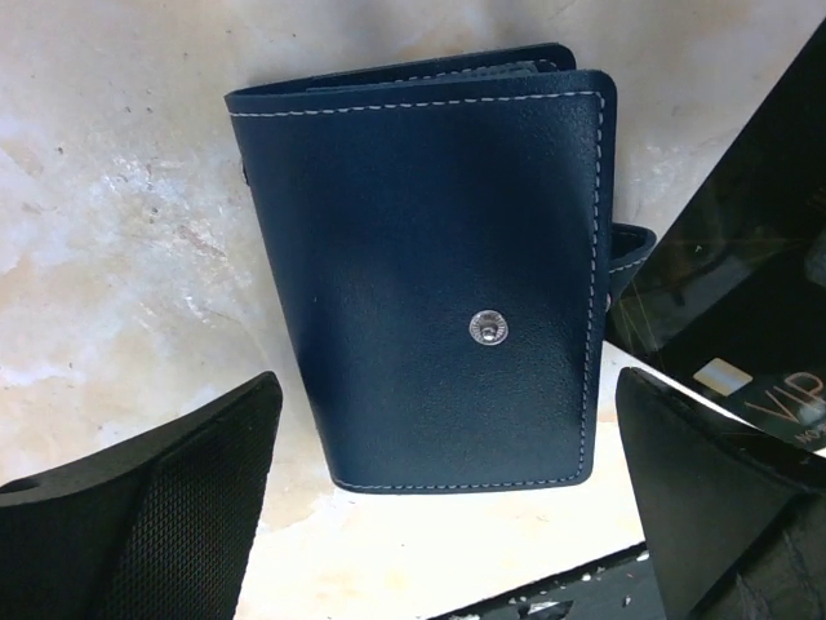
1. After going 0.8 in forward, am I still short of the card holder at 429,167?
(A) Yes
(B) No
(B) No
